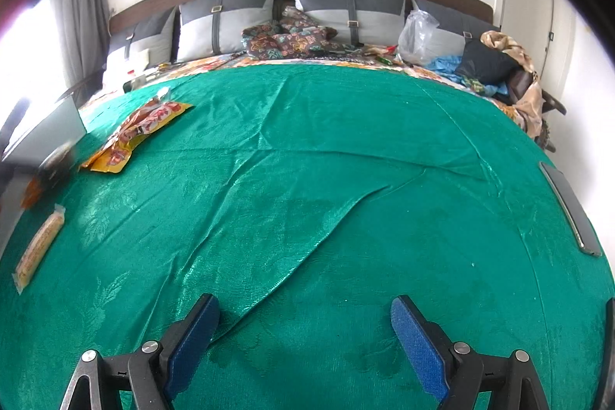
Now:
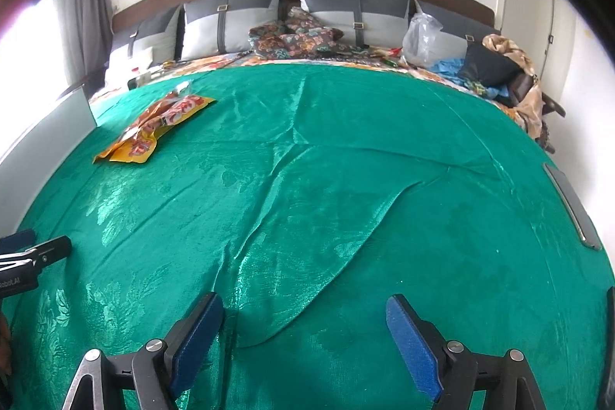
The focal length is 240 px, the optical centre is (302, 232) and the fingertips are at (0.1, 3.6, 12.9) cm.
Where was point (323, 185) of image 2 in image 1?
[276, 194]
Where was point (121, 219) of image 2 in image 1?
[94, 229]
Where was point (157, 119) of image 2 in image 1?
[134, 128]
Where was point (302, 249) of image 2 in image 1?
[242, 263]
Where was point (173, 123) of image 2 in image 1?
[149, 132]
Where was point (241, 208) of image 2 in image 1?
[193, 219]
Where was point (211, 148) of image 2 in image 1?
[179, 156]
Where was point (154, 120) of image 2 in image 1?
[130, 129]
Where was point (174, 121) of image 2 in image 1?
[150, 130]
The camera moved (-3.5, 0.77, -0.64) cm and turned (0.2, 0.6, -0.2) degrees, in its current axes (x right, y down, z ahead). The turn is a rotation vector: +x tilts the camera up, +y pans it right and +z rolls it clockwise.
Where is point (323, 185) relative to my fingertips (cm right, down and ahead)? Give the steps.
Match in image 1: (276, 194)
Lens distortion: small
With the camera's turn undone = (276, 194) rotated by (-0.2, -0.6, 0.2) degrees = (274, 195)
Parallax in x = 274 - 323 = -49 px
Pixels from centre = 274 - 302 = -28 px
Depth = (focal length * move right - pixels from centre * move ahead) / parallax = (240 * (-3.5) - (-28) * (-0.64)) / (-49) = (-840 - 17.92) / (-49) = -857.92 / (-49) = 17.5 cm
Right of the camera = (x - centre x) * depth / focal length = (323 - 302) * 17.5 / 240 = 1.5 cm
Down from the camera = (y - centre y) * depth / focal length = (185 - 232) * 17.5 / 240 = -3.4 cm
From the fingertips = (right, down, depth) - fingertips = (1.5, -3.4, 17.5) - (0.1, 3.6, 12.9) = (1.4, -7.0, 4.6) cm
Between the fingers? no
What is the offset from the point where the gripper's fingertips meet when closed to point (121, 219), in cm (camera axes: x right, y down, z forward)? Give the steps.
Match in image 1: (94, 229)
Lens distortion: too large to triangulate
Depth ~ 15.4 cm
Right of the camera ~ -14.7 cm
Down from the camera ~ -1.1 cm
From the fingertips = (right, down, depth) - fingertips = (-14.7, -1.1, 15.4) - (0.1, 3.6, 12.9) = (-14.8, -4.7, 2.5) cm
Between the fingers? no
